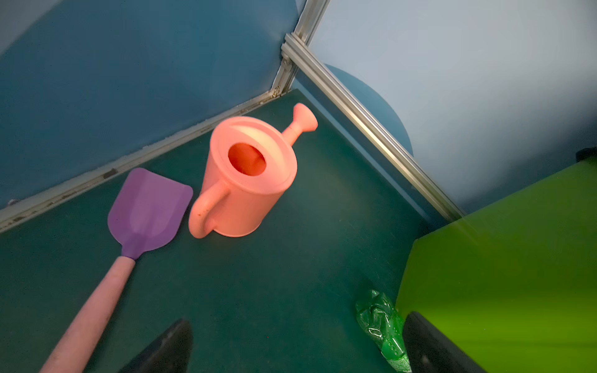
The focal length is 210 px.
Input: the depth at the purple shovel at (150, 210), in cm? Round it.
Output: Maybe 25 centimetres.
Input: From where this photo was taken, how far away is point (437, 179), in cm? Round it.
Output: 47 centimetres from the camera.
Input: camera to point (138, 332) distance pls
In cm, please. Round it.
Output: 21 centimetres or so.
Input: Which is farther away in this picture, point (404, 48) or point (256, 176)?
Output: Point (404, 48) is deeper.
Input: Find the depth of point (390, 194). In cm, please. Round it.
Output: Approximately 51 centimetres.
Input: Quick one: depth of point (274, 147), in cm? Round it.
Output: It's about 23 centimetres away.
